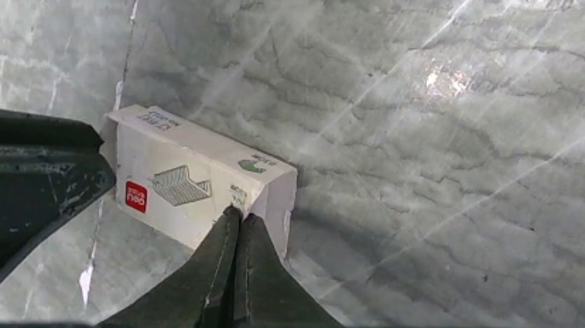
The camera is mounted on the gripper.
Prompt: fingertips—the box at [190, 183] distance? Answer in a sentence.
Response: The gap is 2 cm.

